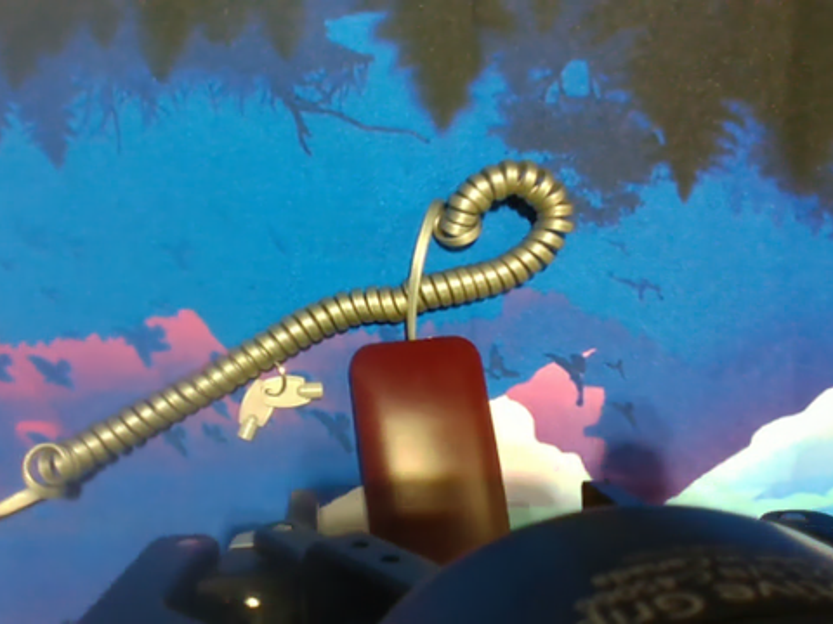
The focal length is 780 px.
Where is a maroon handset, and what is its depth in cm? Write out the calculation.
Location: (431, 470)
Edges: (360, 460), (494, 440)
Apparent size = sqrt((494 - 360)^2 + (460 - 440)^2) = 135 px
Real size ≈ 4.7 cm
Depth = focal length * real size / apparent size = 780 * 4.7 / 135 = 27.2 cm
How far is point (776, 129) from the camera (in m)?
0.312
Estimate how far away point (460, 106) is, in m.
0.304
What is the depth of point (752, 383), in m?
0.310
